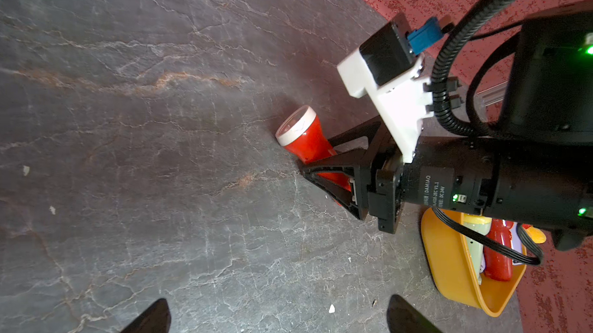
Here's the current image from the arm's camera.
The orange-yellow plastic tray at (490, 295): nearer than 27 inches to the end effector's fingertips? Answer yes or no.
Yes

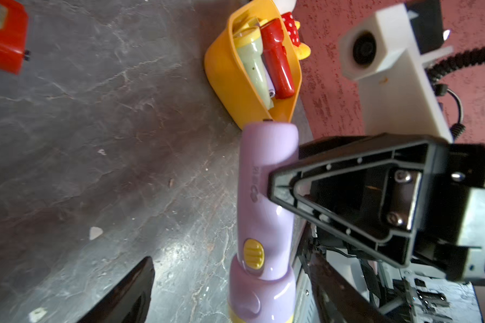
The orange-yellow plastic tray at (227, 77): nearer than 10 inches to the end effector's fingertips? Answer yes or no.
Yes

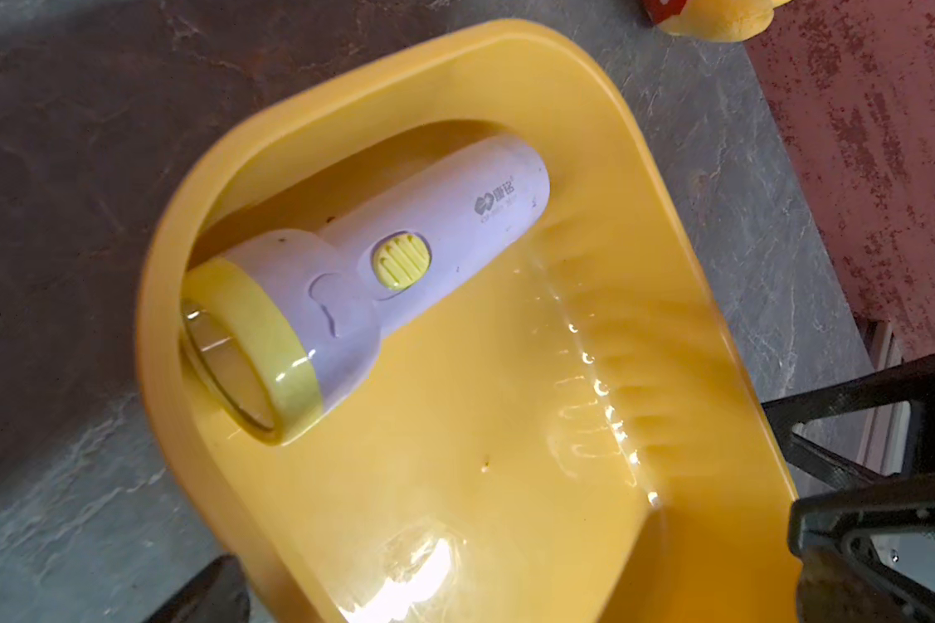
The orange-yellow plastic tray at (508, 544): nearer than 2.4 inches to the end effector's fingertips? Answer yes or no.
No

